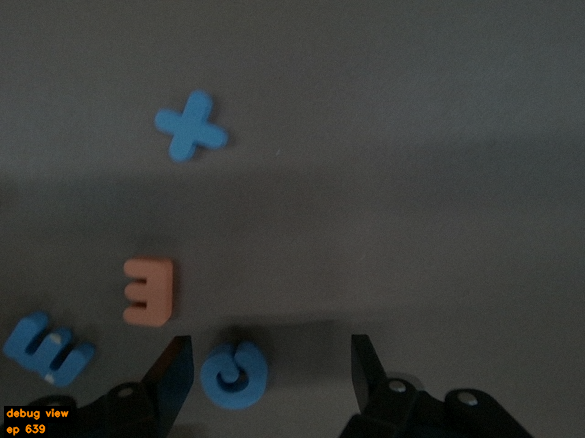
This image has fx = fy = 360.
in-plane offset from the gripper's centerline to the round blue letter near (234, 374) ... left: 18 mm, down: 15 mm
